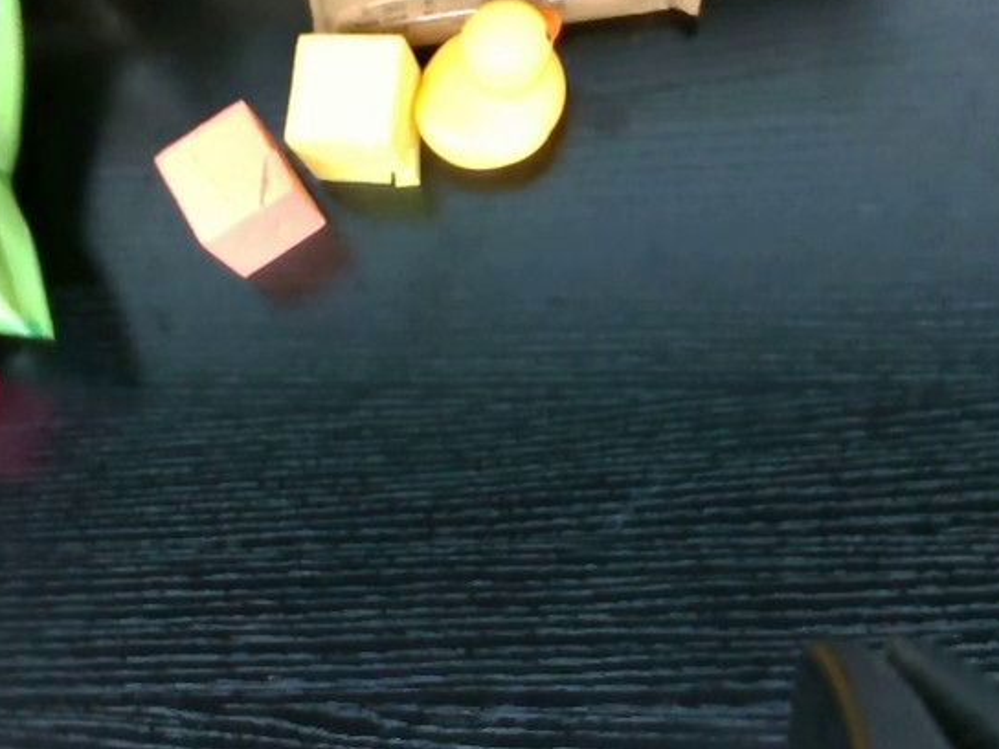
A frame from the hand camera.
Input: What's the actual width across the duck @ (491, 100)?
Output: 1.9 inches
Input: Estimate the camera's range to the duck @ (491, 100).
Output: 14.1 inches
